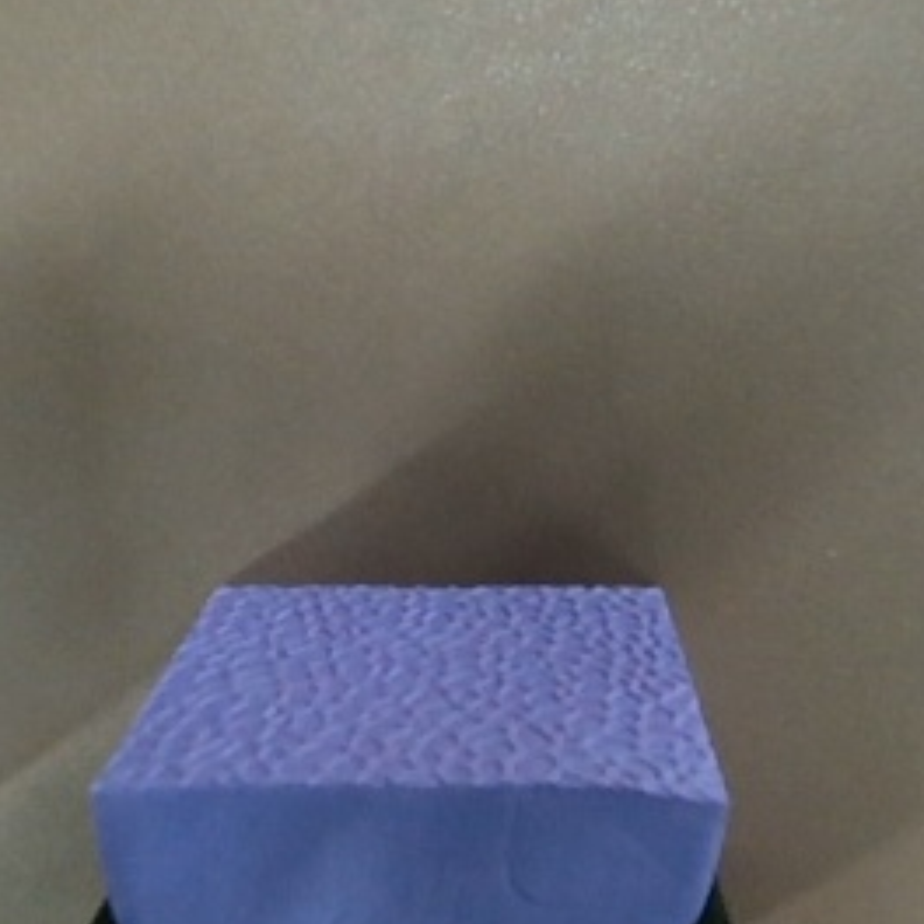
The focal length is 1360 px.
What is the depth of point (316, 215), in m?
0.174
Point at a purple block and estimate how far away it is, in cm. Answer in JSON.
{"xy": [411, 824], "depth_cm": 12.5}
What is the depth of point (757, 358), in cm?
17.7
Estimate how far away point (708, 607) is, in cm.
18.2
